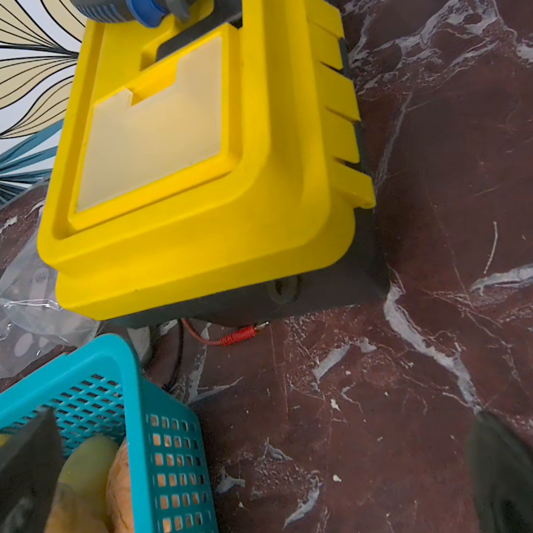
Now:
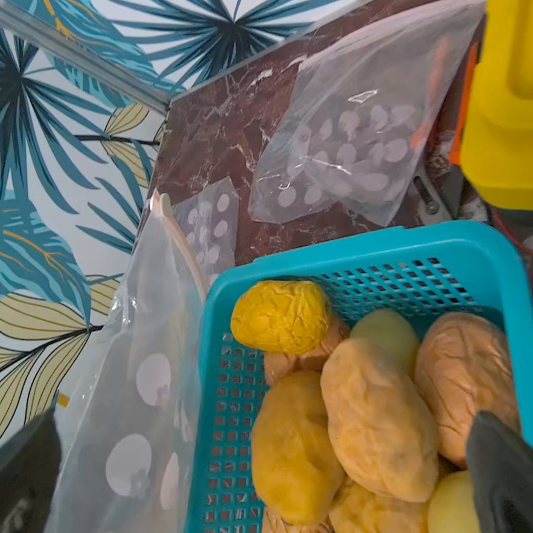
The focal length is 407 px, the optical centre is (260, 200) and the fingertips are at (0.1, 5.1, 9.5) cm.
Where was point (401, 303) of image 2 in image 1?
[106, 425]
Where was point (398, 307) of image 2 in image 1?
[105, 429]
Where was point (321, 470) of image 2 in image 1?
out of view
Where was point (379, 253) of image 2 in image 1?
[49, 385]
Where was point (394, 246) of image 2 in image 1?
[58, 374]
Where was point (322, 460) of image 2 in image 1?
out of view
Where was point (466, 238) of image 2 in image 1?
[103, 350]
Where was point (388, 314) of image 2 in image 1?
[93, 440]
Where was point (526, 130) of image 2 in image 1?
[60, 262]
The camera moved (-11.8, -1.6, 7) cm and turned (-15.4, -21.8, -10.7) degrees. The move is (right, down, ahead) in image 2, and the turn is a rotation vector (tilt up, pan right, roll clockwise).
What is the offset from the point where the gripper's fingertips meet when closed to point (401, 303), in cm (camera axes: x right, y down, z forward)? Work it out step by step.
Same point in image 1: (106, 425)
Lens distortion: small
With the camera's turn undone = (106, 425) rotated by (15.4, 21.8, 10.7) degrees = (251, 274)
Parallax in x = 251 - 401 = -150 px
Pixels from centre = 251 - 260 = -9 px
Depth = (focal length * move right - pixels from centre * move ahead) / parallax = (407 * (-11.8) - (-9) * 7) / (-150) = (-4802.6 - (-63)) / (-150) = -4739.6 / (-150) = 31.6 cm
Right of the camera ~ 11.0 cm
Down from the camera ~ 7.5 cm
From the fingertips = (right, down, depth) - fingertips = (11.0, 7.5, 31.6) - (0.1, 5.1, 9.5) = (10.9, 2.4, 22.1) cm
Between the fingers? no
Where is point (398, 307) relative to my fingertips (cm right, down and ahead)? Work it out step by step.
Same point in image 1: (105, 429)
Lens distortion: small
With the camera's turn undone = (105, 429) rotated by (15.4, 21.8, 10.7) degrees = (250, 276)
Parallax in x = 250 - 398 = -148 px
Pixels from centre = 250 - 260 = -10 px
Depth = (focal length * move right - pixels from centre * move ahead) / parallax = (407 * (-11.8) - (-10) * 7) / (-148) = (-4802.6 - (-70)) / (-148) = -4732.6 / (-148) = 32.0 cm
Right of the camera ~ 10.8 cm
Down from the camera ~ 7.9 cm
From the fingertips = (right, down, depth) - fingertips = (10.8, 7.9, 32.0) - (0.1, 5.1, 9.5) = (10.7, 2.8, 22.5) cm
Between the fingers? no
